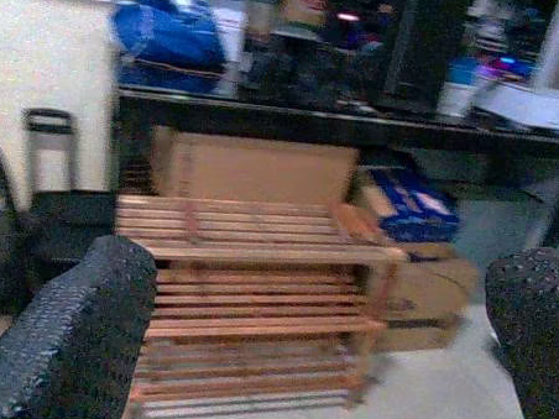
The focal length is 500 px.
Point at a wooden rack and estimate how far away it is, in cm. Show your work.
Pixel: (261, 312)
Opposite edges: (258, 203), (267, 392)
Span in pixels = sqrt((267 - 258)^2 + (392 - 203)^2) = 189 px
Actual span: about 42.1 cm
Distance from the camera = focal length * actual span / span in pixels = 500 * 42.1 / 189 = 111.4 cm
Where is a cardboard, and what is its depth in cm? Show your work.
Pixel: (212, 167)
Opposite edges: (160, 162), (350, 180)
Span in pixels = sqrt((350 - 160)^2 + (180 - 162)^2) = 191 px
Actual span: about 45.0 cm
Distance from the camera = focal length * actual span / span in pixels = 500 * 45.0 / 191 = 117.8 cm
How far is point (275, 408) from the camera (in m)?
1.149
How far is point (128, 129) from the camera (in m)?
1.021
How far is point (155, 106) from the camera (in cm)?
101.3
